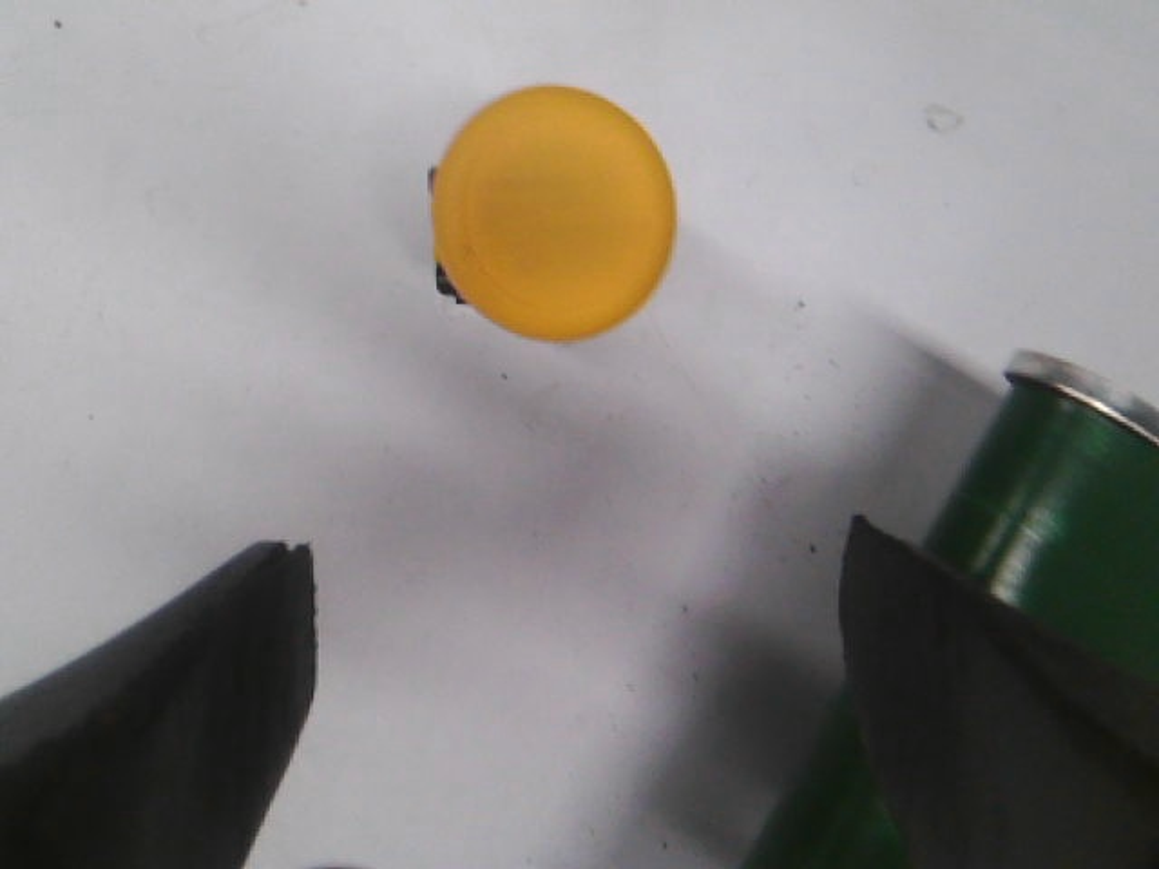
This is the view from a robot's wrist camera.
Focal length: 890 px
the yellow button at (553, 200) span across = 4 centimeters
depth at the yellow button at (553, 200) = 14 centimeters
